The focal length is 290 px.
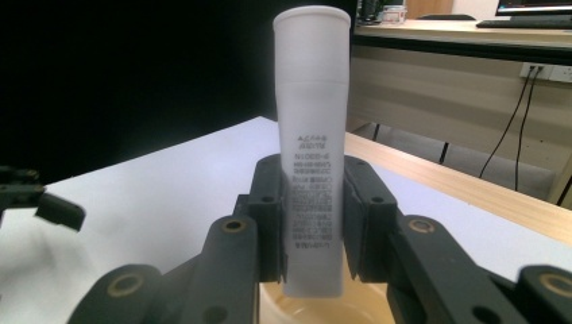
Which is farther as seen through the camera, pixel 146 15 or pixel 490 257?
pixel 146 15

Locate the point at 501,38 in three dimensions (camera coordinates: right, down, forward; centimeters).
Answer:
(76.7, -43.7, 103.4)

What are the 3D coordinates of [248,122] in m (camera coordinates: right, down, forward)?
(-0.072, -0.077, 0.577)

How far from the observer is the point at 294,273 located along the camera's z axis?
93mm

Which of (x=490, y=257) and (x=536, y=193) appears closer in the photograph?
(x=490, y=257)

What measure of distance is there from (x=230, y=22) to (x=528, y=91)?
3.756 ft

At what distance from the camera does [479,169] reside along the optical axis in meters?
1.652

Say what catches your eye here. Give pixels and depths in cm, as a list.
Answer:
- white cylindrical plastic tube (310, 142): 8.9 cm

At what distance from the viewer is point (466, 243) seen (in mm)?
276

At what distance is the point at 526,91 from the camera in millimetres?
1113

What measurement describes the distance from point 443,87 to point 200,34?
3.730 ft

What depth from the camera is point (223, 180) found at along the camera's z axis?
393 mm

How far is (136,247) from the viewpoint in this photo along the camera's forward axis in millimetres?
290

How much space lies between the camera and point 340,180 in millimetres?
92

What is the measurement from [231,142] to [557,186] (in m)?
1.342

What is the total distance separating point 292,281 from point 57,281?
0.271 m

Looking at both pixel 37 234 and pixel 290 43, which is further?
pixel 37 234

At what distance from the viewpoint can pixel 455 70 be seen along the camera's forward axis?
126.6 centimetres
